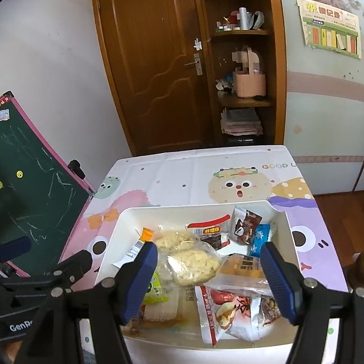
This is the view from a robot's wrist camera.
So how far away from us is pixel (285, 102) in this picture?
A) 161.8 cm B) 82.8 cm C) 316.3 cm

B

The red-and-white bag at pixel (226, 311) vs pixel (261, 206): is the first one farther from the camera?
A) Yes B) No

B

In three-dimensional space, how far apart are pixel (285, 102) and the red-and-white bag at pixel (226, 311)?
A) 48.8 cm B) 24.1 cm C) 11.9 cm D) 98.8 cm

D

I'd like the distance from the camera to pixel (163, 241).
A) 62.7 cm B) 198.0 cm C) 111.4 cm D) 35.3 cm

D

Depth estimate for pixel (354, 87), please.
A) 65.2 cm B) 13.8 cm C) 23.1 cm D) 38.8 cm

A

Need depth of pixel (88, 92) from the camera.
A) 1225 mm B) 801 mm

A

